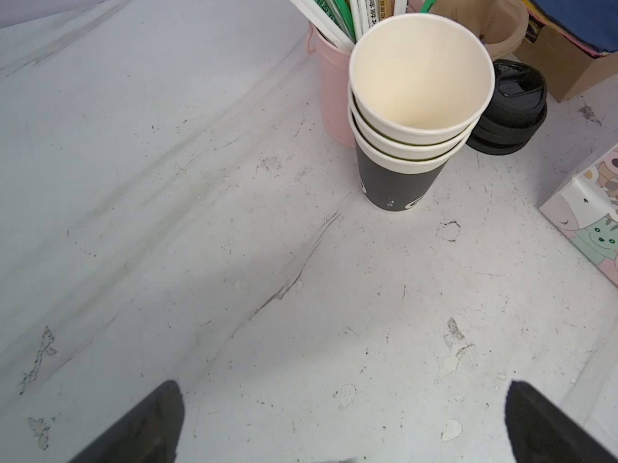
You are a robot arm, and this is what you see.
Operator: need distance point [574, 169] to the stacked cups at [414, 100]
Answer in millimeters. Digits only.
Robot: 201
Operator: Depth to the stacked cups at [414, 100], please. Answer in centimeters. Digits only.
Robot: 24.1
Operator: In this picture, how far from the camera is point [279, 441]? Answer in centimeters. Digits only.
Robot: 25.8
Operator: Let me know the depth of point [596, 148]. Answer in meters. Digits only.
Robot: 0.301
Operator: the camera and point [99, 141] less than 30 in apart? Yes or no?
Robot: Yes
